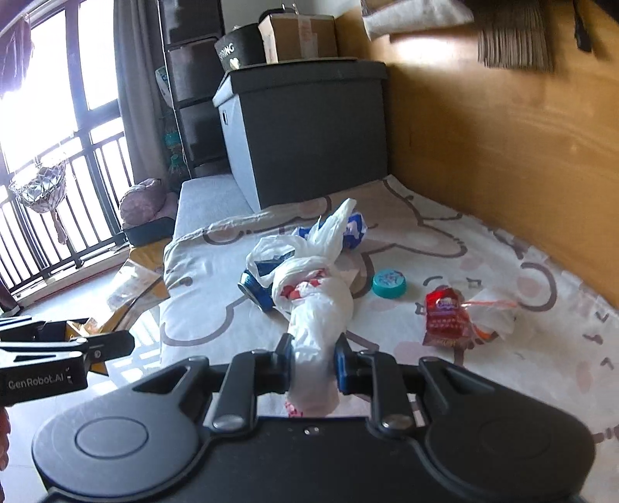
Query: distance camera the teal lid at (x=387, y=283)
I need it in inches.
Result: It's 16 inches away.
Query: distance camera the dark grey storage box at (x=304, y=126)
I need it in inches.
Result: It's 23 inches away.
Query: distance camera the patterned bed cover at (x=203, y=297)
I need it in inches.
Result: It's 17 inches away.
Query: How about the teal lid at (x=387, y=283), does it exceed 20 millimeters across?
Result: Yes.
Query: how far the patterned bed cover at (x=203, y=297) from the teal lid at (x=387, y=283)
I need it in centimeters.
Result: The distance is about 29 centimeters.
